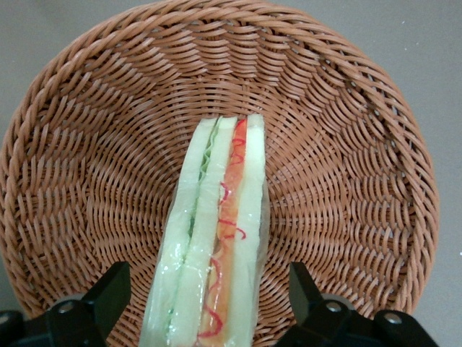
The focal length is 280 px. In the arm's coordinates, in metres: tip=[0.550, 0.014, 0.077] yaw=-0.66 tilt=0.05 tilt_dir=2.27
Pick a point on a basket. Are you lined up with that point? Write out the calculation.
Basket: pixel (346, 144)
Where the gripper would land: (212, 267)
Offset right in the image ~ 0.093 m
Offset up in the image ~ 0.067 m
Image right, in the arm's axes = (cos(yaw), sin(yaw)) = (cos(-0.66), sin(-0.66)) = (0.790, -0.613)
Image up, in the arm's axes = (-sin(yaw), cos(yaw)) = (0.613, 0.790)
Move = offset right * image right + offset up * image up = 0.093 * (0.790, -0.613) + 0.067 * (0.613, 0.790) = (0.115, -0.004) m
New position = tip + move = (0.550, 0.014) + (0.115, -0.004) = (0.665, 0.010) m
Distance to move = sqrt(0.115**2 + (-0.004)**2) = 0.115 m
Lined up (within 0.02 m)? 0.115 >= 0.02, so no
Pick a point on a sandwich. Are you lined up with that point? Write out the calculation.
Sandwich: pixel (216, 238)
Where the gripper would land: (212, 267)
Offset right in the image ~ 0.005 m
Offset up in the image ~ 0.024 m
Image right, in the arm's axes = (cos(yaw), sin(yaw)) = (cos(-0.66), sin(-0.66)) = (0.790, -0.613)
Image up, in the arm's axes = (-sin(yaw), cos(yaw)) = (0.613, 0.790)
Move = offset right * image right + offset up * image up = 0.005 * (0.790, -0.613) + 0.024 * (0.613, 0.790) = (0.019, 0.016) m
New position = tip + move = (0.550, 0.014) + (0.019, 0.016) = (0.569, 0.030) m
Distance to move = sqrt(0.019**2 + 0.016**2) = 0.025 m
Lined up (within 0.02 m)? 0.025 >= 0.02, so no
